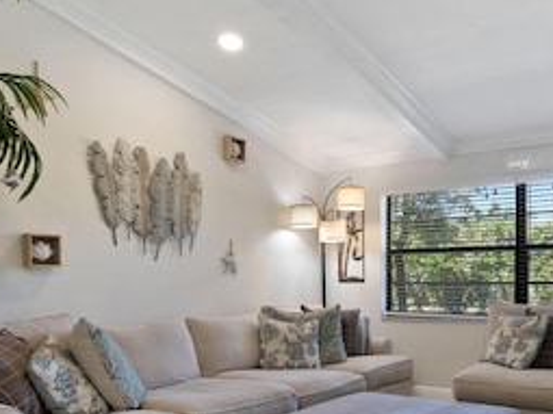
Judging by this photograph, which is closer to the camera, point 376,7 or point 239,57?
point 376,7

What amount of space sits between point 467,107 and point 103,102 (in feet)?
8.79

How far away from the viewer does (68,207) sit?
3640 mm

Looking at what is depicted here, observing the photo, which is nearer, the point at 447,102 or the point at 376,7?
the point at 376,7

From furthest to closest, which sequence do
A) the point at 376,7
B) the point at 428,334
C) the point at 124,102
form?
the point at 428,334
the point at 124,102
the point at 376,7

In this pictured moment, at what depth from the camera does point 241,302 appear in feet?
15.6

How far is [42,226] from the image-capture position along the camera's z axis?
3.50m

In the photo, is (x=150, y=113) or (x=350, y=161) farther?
(x=350, y=161)

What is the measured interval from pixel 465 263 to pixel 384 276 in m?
0.82

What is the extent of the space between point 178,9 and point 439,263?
10.1ft

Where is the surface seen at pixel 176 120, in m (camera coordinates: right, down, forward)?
(-0.69, -0.59, 4.38)

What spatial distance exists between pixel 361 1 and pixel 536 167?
2254mm

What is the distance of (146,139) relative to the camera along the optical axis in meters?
4.14

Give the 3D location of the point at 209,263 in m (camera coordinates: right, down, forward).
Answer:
(-0.51, 0.48, 4.52)

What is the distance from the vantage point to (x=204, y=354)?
3927 mm

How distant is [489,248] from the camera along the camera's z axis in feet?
16.0

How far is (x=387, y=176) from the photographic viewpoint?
5.53 m

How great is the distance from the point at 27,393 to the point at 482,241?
3.86 meters

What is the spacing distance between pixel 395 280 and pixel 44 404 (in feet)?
11.8

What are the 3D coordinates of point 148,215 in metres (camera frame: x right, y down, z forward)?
(-0.86, 0.10, 4.06)

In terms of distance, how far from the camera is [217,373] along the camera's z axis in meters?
3.87

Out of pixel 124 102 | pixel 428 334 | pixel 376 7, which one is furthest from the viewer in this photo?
pixel 428 334

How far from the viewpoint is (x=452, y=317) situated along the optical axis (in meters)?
4.88
